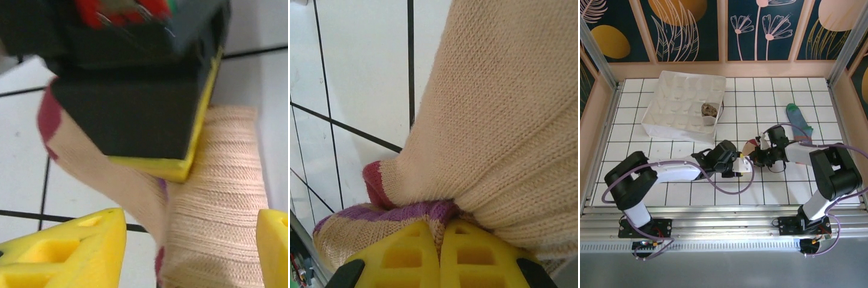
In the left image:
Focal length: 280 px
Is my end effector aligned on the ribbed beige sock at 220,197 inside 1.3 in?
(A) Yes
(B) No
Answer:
A
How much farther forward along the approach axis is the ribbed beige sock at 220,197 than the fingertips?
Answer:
2.2 cm
